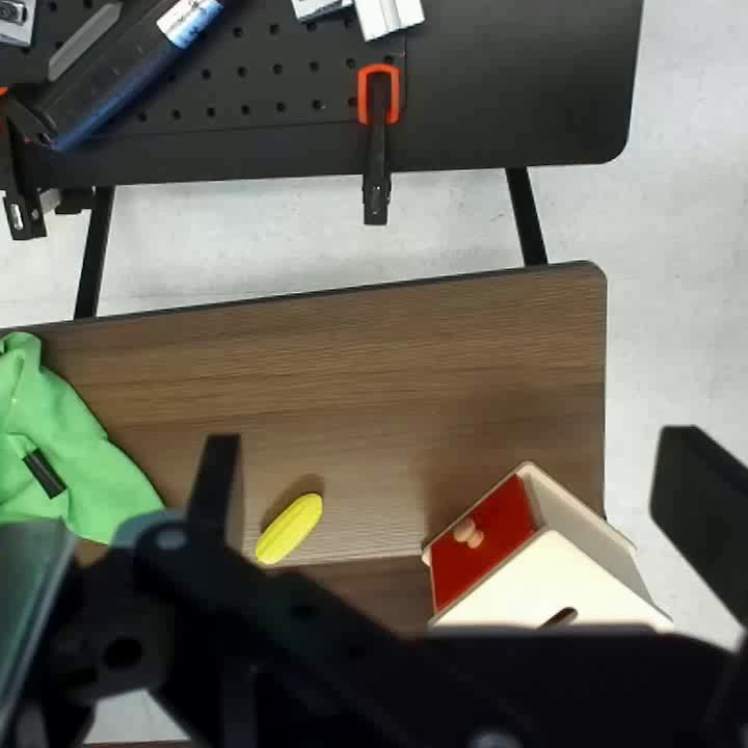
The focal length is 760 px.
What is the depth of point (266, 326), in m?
0.653
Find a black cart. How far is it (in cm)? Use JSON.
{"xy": [522, 92], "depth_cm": 54.6}
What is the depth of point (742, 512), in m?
0.130
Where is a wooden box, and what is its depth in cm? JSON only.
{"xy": [537, 583], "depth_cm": 57.3}
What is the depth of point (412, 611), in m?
0.759
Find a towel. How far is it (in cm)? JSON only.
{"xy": [81, 431], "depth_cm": 70.5}
